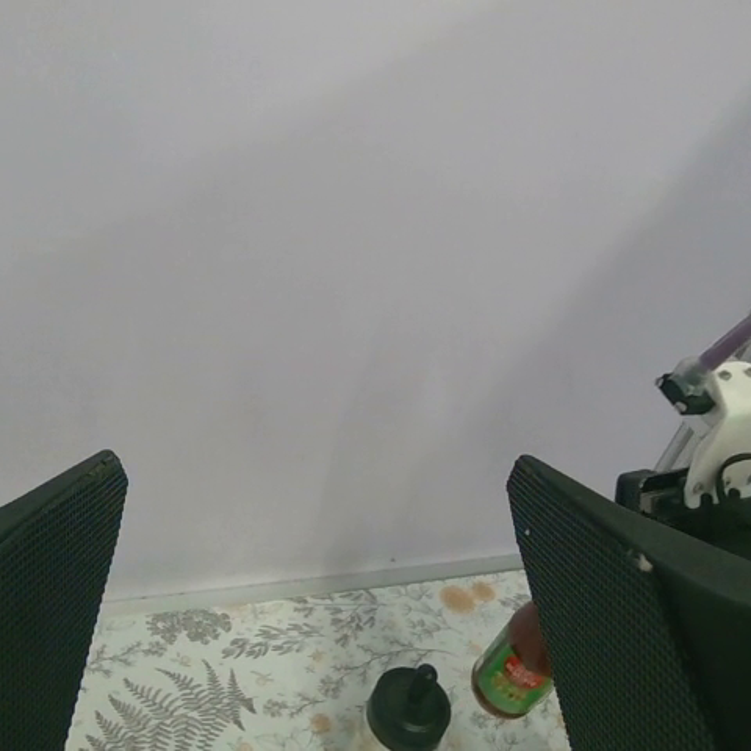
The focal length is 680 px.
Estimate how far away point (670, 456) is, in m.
0.859
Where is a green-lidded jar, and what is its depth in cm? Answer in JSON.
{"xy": [512, 668], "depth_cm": 49.1}
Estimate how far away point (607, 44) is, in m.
0.514
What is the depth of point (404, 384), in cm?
64.2
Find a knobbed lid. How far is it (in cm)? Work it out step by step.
Position in the image: (410, 703)
Edge pixels: (366, 707), (449, 707)
Size in the image = 449 - 366 = 83 px
Physical size ≈ 6.5 cm
Depth = focal length · physical size / size in the image = 680 · 6.5 / 83 = 53.3 cm
